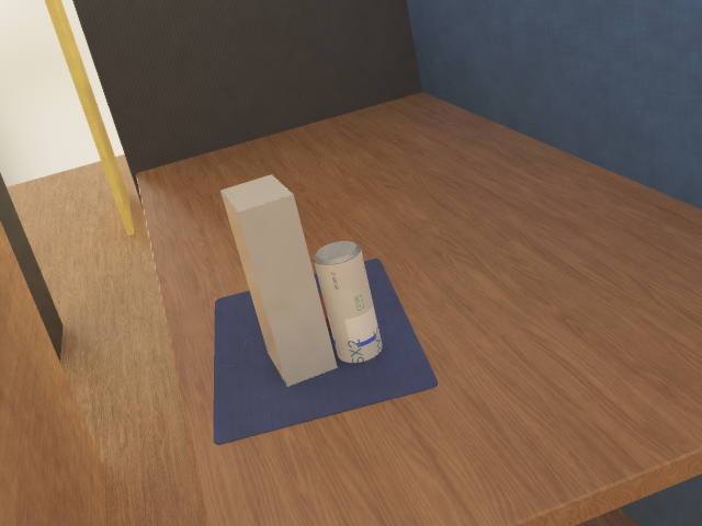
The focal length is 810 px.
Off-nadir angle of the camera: 66°
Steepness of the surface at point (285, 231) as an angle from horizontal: 90°
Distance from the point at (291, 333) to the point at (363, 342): 8 cm
